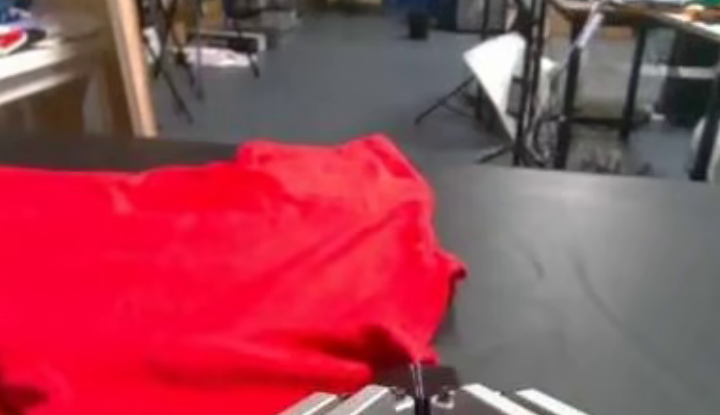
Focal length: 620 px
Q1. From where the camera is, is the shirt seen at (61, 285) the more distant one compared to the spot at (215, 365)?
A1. yep

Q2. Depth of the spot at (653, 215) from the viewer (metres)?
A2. The spot at (653, 215) sits about 0.469 metres away.

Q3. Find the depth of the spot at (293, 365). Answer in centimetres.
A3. It's about 29.5 centimetres away.

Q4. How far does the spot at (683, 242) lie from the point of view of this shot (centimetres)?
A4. That's 43.1 centimetres.

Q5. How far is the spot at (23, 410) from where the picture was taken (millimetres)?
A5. Estimated at 270 millimetres.

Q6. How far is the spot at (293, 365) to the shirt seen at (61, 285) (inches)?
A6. roughly 6.4 inches

